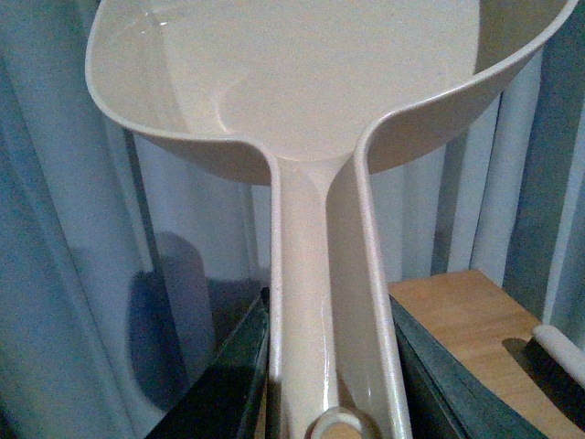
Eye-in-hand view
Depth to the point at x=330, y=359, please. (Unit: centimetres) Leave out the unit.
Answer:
9.1
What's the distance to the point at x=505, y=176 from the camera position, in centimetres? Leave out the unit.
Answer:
68.9
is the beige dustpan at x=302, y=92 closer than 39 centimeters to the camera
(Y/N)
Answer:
Y.
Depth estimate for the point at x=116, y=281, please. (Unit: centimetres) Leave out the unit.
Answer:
61.3
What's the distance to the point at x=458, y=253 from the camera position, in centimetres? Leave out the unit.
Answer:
74.4
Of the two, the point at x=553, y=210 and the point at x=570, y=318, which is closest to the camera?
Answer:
point at x=553, y=210
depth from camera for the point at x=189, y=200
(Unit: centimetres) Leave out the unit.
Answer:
57.7
